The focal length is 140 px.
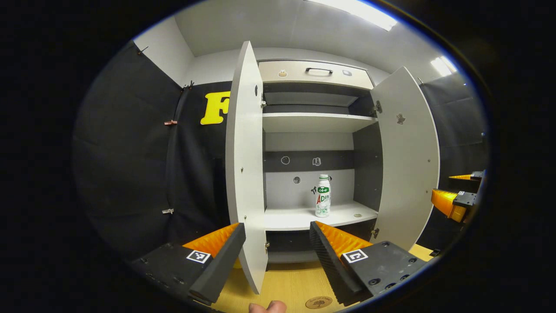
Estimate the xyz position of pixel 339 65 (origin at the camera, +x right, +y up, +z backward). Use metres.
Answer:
(0.285, 0.485, -0.457)

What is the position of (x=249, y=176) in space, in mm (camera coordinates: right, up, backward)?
(-57, -42, -282)

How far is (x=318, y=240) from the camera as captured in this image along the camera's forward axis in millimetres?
105

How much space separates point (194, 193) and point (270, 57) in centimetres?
150.7

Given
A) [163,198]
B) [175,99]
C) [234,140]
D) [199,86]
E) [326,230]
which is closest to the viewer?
[326,230]

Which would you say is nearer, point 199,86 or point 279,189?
point 279,189

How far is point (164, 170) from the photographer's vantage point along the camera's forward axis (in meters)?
0.73

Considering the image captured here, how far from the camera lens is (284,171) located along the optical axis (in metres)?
0.73

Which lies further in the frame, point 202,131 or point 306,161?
point 202,131

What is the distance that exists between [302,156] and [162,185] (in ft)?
3.09

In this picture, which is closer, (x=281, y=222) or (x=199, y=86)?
(x=281, y=222)

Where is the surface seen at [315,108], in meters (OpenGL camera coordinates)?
(0.217, 0.329, -0.730)

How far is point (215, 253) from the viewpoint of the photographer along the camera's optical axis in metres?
0.08

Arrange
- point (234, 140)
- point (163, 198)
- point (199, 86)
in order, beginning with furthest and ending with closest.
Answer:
point (199, 86), point (163, 198), point (234, 140)

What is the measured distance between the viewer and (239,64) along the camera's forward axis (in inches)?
7.95

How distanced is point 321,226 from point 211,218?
0.99 meters

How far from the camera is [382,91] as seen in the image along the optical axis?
1.201ft

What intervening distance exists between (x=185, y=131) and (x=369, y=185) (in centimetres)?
123.0

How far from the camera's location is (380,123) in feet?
1.42

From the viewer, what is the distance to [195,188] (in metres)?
0.85

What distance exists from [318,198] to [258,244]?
0.32 m

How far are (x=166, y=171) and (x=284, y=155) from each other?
0.83 meters

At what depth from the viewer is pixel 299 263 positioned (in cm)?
40.2
